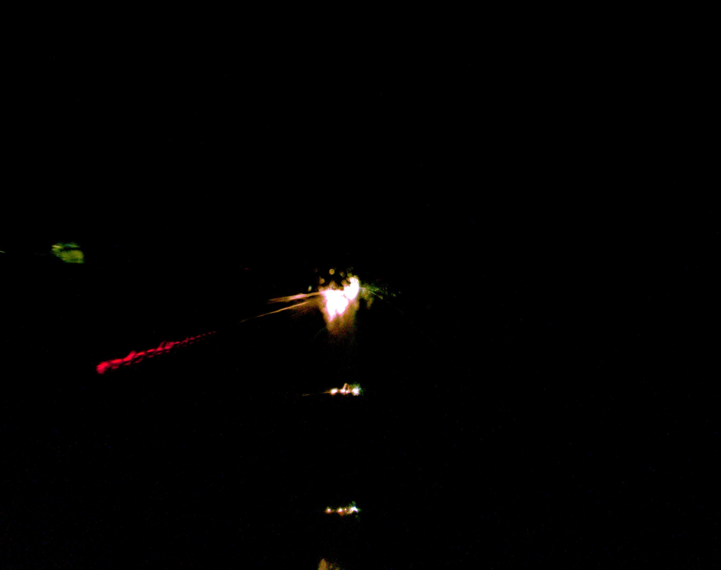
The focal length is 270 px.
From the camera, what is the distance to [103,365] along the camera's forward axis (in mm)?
2345

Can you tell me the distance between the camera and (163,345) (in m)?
3.05

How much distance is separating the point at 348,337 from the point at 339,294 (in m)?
25.8

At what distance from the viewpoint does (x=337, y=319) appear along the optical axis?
39.1 feet

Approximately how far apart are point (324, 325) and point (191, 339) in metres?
6.85

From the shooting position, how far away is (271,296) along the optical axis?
60.5 ft

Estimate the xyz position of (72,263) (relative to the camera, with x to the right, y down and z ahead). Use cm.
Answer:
(-712, -48, 654)

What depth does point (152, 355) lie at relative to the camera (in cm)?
284

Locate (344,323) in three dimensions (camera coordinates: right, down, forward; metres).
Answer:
(-0.83, 1.57, 10.66)

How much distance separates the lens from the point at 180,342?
3.29m

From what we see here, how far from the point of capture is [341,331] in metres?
8.98

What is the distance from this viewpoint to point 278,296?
65.2 ft

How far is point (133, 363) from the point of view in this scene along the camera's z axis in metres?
2.63

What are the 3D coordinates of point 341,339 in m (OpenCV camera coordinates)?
(-0.69, 1.58, 7.64)
